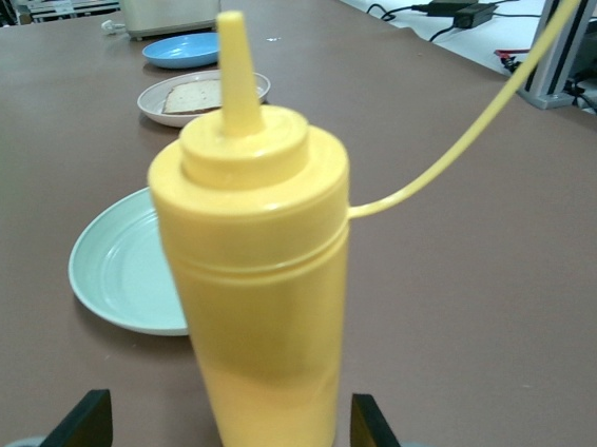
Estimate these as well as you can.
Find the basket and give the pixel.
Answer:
I'd need a view that shows the basket, and this one doesn't.
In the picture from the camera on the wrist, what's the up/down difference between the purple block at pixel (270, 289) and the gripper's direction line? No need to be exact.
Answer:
I can't find the purple block in this picture.
Please report the distance between the fingertips and the upright yellow squeeze bottle at pixel (254, 286). No need to be exact.
Answer:
7cm.
